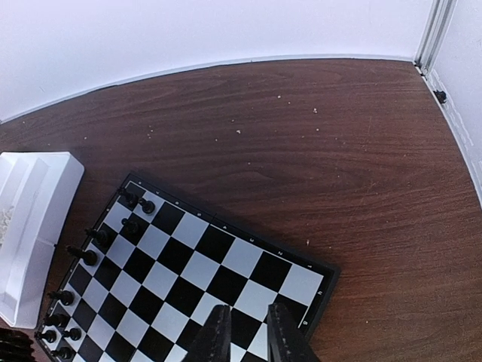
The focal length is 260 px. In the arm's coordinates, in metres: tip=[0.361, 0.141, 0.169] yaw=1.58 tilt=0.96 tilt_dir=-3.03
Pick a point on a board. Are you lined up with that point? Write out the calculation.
Board: at (153, 286)
Going straight down, the gripper lands at: (273, 316)
Offset right in the image ≈ -0.121 m
Offset up in the image ≈ 0.027 m
Image right, in the arm's axes = (cos(yaw), sin(yaw)) = (cos(1.58), sin(1.58)) = (-0.009, 1.000)
Image up, in the arm's axes = (-sin(yaw), cos(yaw)) = (-1.000, -0.009)
Move = offset right × image right + offset up × image up = -0.121 × (-0.009, 1.000) + 0.027 × (-1.000, -0.009) = (-0.026, -0.121) m
Target = tip + move = (0.361, 0.141) + (-0.026, -0.121) = (0.335, 0.020) m
Length of the move = √((-0.026)² + (-0.121)²) = 0.124 m
Lined up (within 0.02 m)? 0.124 ≥ 0.02, so no
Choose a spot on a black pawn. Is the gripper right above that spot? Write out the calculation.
Black pawn: at (89, 256)
Going straight down, the gripper lands at: (273, 316)
Offset right in the image ≈ -0.208 m
Offset up in the image ≈ 0.054 m
Image right, in the arm's axes = (cos(yaw), sin(yaw)) = (cos(1.58), sin(1.58)) = (-0.009, 1.000)
Image up, in the arm's axes = (-sin(yaw), cos(yaw)) = (-1.000, -0.009)
Move = offset right × image right + offset up × image up = -0.208 × (-0.009, 1.000) + 0.054 × (-1.000, -0.009) = (-0.052, -0.208) m
Target = tip + move = (0.361, 0.141) + (-0.052, -0.208) = (0.309, -0.067) m
Length of the move = √((-0.052)² + (-0.208)²) = 0.214 m
Lined up (within 0.02 m)? 0.214 ≥ 0.02, so no
